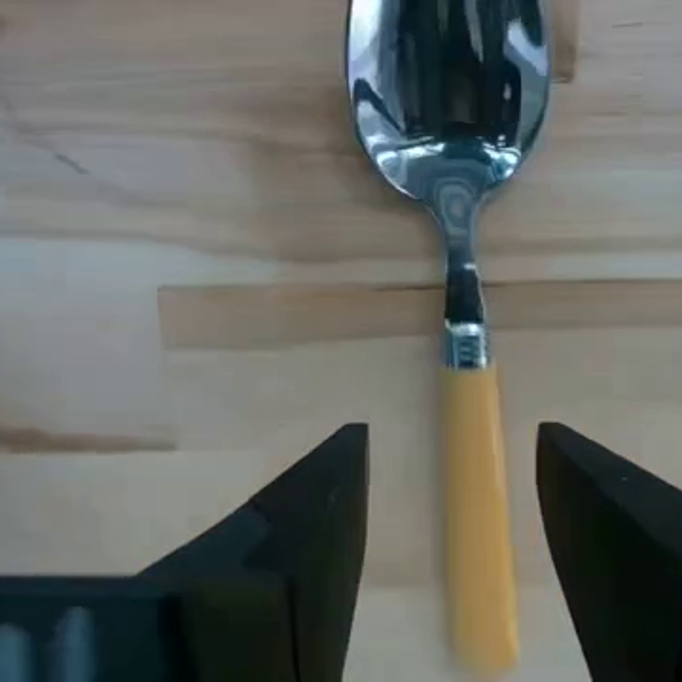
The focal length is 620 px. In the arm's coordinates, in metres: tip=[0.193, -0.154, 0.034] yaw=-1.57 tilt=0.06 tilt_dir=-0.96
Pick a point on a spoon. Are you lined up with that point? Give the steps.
Spoon: pixel (448, 78)
Spot straight below the gripper: (435, 360)
Error right in the image ≈ 0.002 m
Error up in the image ≈ 0.066 m
Image right, in the arm's axes = (cos(yaw), sin(yaw)) = (cos(-1.57), sin(-1.57)) = (0.001, -1.000)
Image up, in the arm's axes = (-sin(yaw), cos(yaw)) = (1.000, 0.001)
Move = error right × image right + error up × image up = 0.002 × (0.001, -1.000) + 0.066 × (1.000, 0.001) = (0.066, -0.002) m
Target = tip + move = (0.193, -0.154) + (0.066, -0.002) = (0.259, -0.156) m
Distance to move = √(0.066² + (-0.002)²) = 0.066 m
Lined up (within 0.02 m)? 0.066 ≥ 0.02, so no
